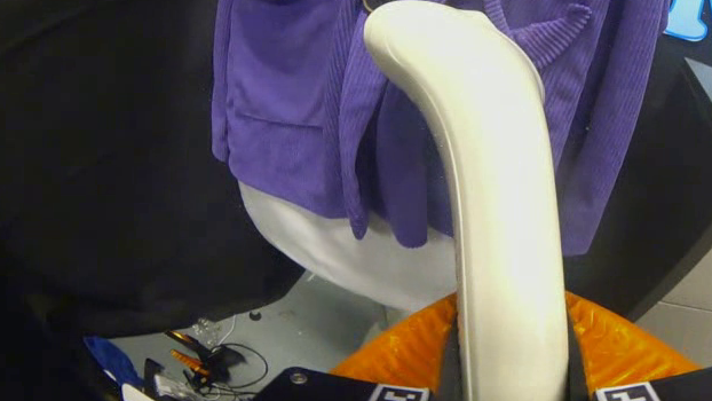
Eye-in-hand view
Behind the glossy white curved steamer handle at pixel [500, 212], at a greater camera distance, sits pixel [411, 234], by 17.0 cm.
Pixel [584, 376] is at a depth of 7.3 cm.
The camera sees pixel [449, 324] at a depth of 11.5 cm.
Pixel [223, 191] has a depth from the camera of 95.4 cm.
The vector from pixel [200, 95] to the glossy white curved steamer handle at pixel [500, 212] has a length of 85.7 cm.
